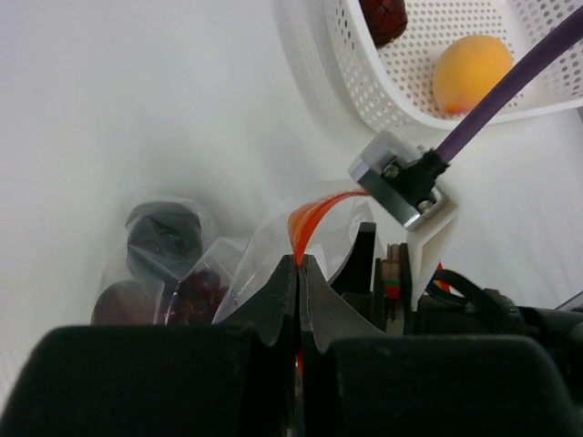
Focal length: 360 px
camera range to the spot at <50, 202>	279 mm
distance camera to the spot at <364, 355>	33 mm
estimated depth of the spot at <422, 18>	444 mm
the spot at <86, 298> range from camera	275 mm
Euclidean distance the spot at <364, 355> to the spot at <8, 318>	317 mm
